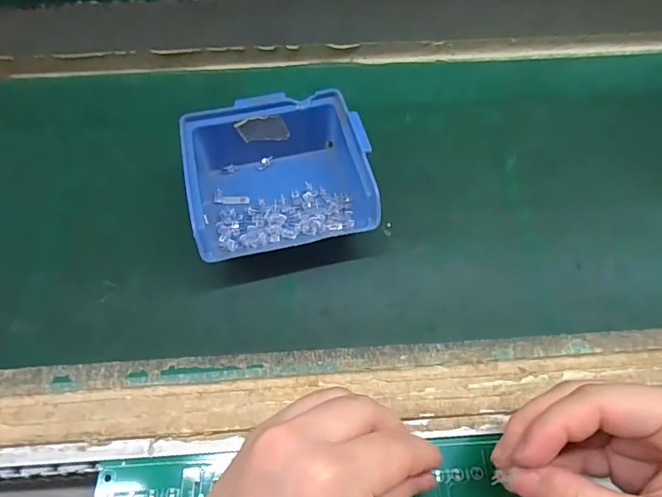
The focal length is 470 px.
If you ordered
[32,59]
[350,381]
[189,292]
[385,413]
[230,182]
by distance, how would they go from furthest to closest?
1. [32,59]
2. [230,182]
3. [189,292]
4. [350,381]
5. [385,413]

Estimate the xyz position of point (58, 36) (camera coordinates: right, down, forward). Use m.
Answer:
(-0.198, -0.154, 0.341)

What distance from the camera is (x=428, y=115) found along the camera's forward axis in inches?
13.69

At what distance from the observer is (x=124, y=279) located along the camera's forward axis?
11.25 inches

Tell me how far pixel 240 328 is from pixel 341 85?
20.3 centimetres

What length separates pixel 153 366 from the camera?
25.3 centimetres

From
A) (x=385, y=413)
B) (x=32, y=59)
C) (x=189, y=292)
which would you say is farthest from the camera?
(x=32, y=59)

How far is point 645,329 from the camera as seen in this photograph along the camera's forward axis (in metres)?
0.264

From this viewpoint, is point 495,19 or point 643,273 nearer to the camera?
point 643,273

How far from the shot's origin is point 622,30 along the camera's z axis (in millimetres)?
377

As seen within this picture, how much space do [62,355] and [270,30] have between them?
259 millimetres

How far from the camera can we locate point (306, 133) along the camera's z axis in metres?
0.309

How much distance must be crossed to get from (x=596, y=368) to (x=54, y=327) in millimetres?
304

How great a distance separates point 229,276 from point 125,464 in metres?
0.113

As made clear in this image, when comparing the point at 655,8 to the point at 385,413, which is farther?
the point at 655,8

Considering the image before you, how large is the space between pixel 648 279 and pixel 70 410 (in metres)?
0.337

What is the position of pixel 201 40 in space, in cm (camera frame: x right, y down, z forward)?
(-9.6, -15.3, 34.5)

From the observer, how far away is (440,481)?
0.237 metres

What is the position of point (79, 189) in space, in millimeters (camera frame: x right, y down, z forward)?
(-176, -42, 328)

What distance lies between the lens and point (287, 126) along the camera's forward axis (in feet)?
0.987

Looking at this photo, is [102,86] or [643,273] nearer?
[643,273]

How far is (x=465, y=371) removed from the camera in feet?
0.835

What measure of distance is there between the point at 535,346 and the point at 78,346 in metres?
0.254
